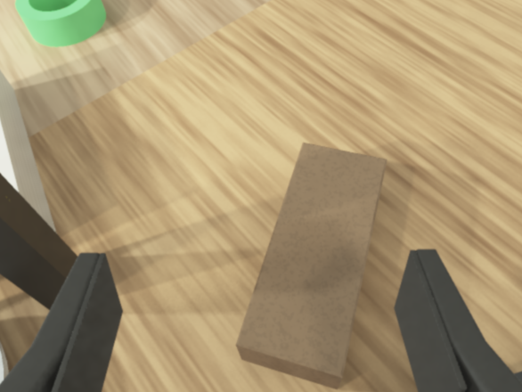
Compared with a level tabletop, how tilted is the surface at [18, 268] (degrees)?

90

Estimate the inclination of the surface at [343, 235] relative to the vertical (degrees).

90

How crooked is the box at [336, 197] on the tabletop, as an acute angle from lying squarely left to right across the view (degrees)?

73

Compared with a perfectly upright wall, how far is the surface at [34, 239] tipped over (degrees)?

0

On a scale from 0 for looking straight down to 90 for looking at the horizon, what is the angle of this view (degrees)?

32

